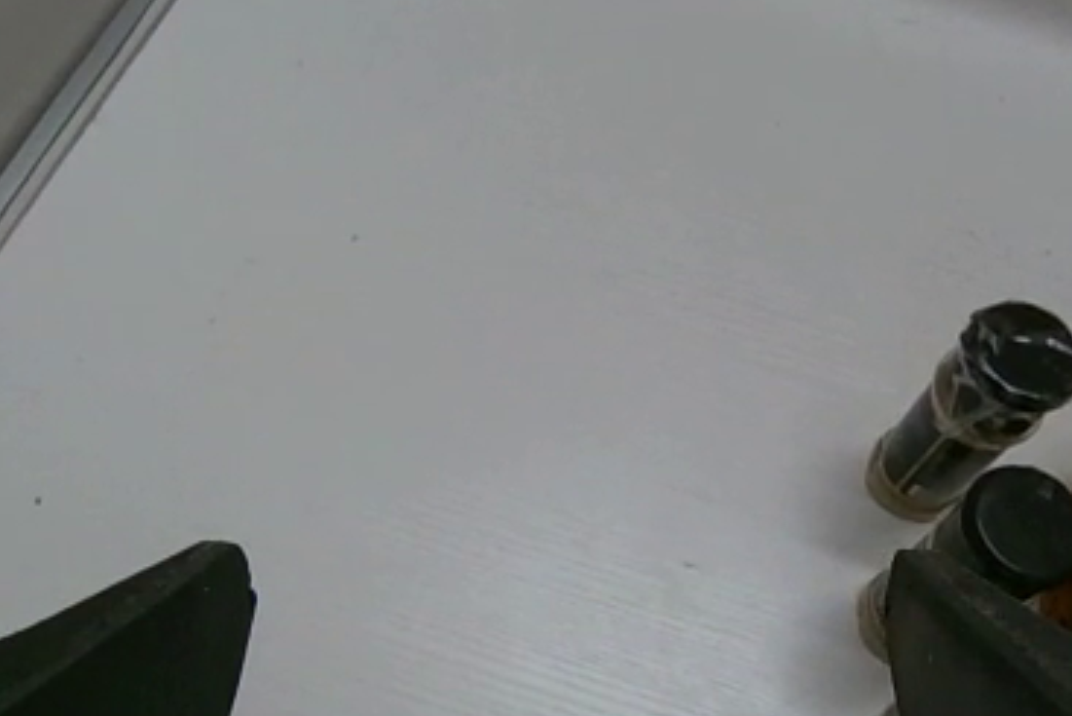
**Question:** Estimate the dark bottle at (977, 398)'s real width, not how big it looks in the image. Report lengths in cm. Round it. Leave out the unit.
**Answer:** 4

